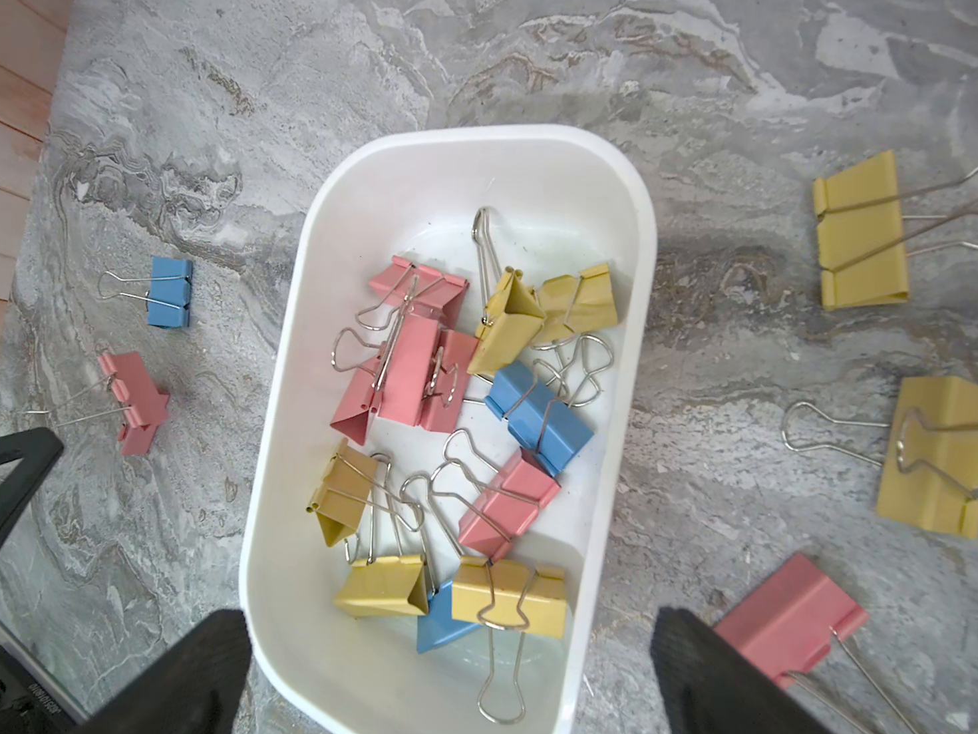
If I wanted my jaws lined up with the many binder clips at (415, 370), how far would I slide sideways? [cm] left: 2.1
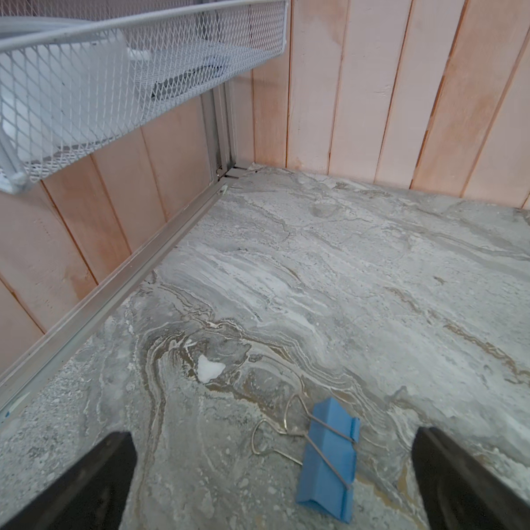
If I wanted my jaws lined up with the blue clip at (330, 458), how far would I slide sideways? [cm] right: 3.0
